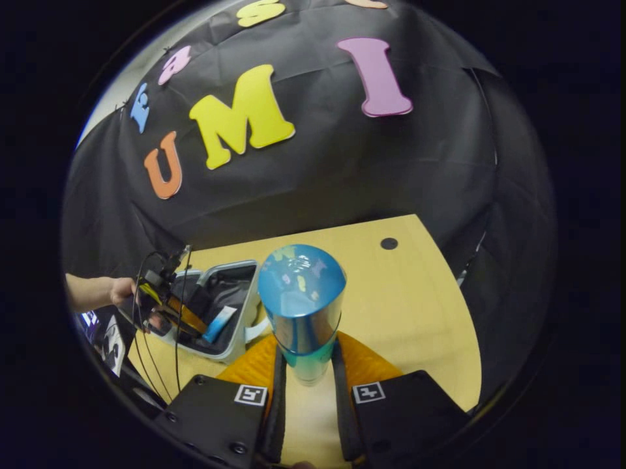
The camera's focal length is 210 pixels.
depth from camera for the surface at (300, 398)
28.9 centimetres
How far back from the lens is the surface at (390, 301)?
45.3 centimetres
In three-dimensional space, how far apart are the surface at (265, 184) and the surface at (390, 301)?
57.8 centimetres
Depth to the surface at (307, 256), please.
7.9 centimetres
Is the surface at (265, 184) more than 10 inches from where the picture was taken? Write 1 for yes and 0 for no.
1
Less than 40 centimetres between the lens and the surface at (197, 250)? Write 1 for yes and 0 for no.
0
